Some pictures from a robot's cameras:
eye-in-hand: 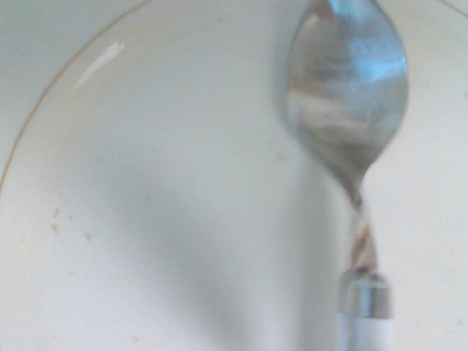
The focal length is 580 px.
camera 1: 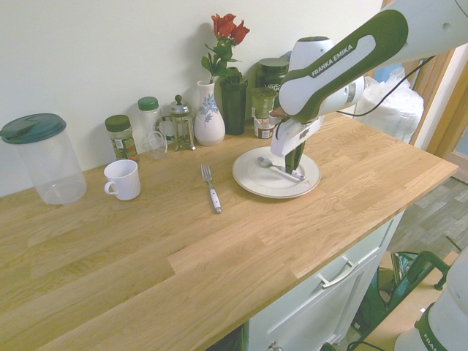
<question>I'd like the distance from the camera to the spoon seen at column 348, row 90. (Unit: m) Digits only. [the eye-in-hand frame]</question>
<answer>0.176</answer>
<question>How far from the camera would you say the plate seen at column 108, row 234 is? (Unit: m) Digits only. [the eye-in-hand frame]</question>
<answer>0.178</answer>
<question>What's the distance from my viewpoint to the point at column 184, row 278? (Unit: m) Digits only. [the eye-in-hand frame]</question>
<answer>0.179</answer>
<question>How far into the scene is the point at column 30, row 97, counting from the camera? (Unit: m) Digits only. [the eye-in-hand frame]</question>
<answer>0.174</answer>
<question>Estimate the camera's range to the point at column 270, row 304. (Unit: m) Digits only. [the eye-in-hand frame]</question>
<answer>0.181</answer>
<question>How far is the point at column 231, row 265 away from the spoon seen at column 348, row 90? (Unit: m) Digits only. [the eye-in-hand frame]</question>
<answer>0.064</answer>
